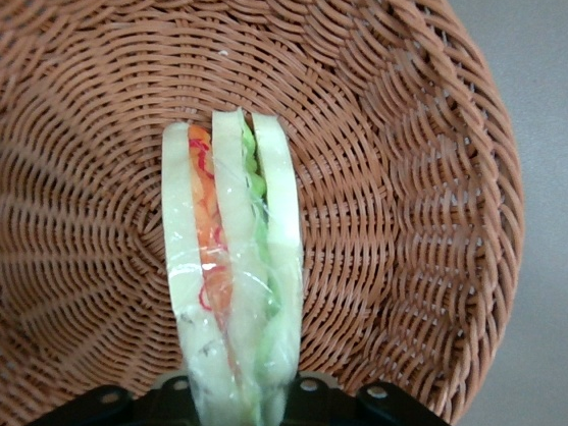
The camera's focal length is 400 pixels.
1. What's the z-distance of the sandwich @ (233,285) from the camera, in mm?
roughly 128 millimetres
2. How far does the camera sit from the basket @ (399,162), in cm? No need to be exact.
roughly 19 centimetres
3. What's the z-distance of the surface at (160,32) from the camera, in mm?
roughly 187 millimetres
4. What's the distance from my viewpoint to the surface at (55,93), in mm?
roughly 192 millimetres
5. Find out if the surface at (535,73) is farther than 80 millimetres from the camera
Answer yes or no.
yes
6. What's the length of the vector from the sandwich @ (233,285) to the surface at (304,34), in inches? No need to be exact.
roughly 5 inches
